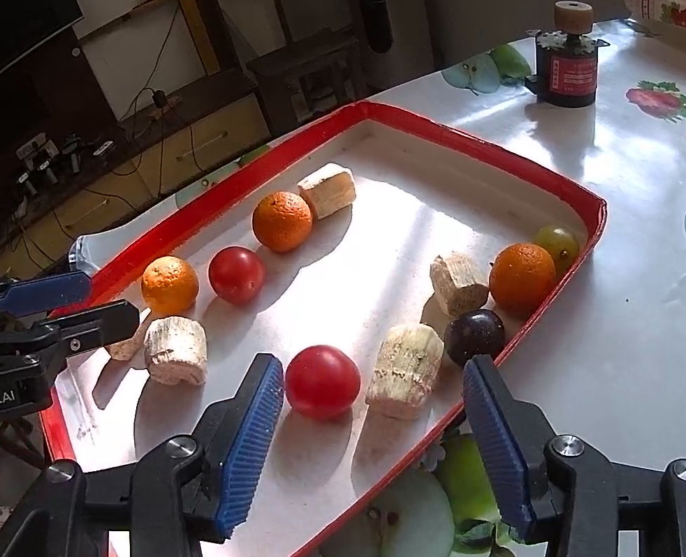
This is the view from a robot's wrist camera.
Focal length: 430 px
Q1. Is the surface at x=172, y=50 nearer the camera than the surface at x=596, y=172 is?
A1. no

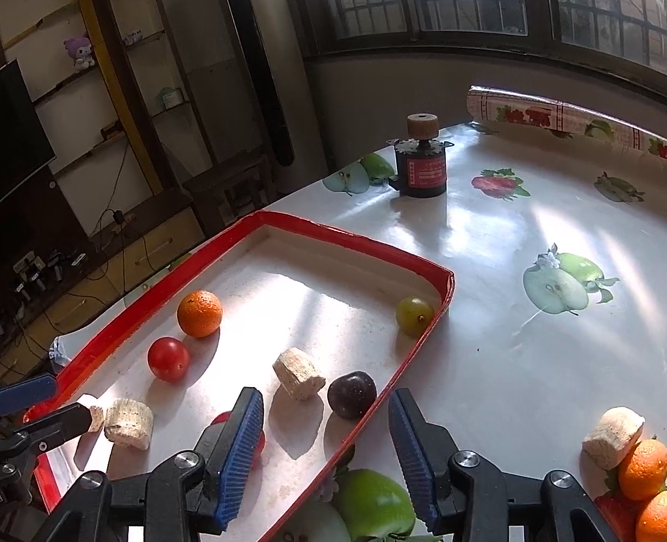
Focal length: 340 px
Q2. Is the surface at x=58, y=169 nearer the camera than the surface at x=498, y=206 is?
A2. no

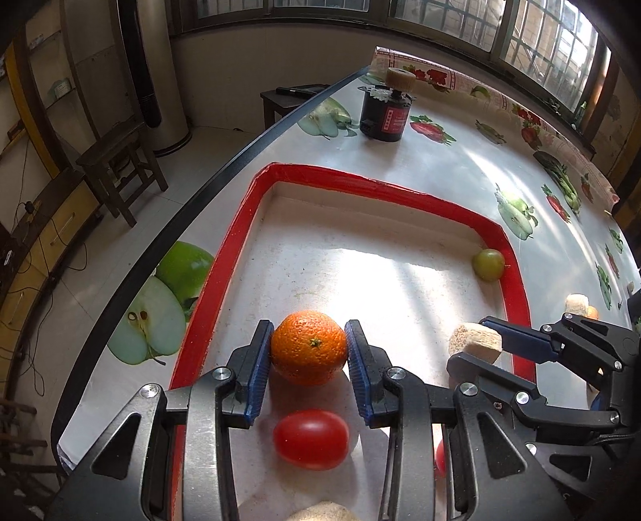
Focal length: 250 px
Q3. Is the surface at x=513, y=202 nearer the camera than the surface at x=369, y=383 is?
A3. no

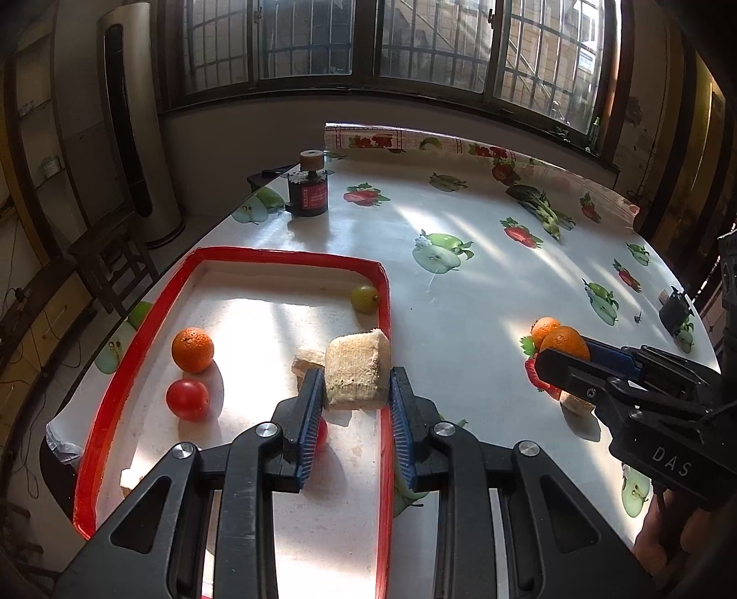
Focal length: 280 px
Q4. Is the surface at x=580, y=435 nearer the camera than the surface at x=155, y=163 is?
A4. yes

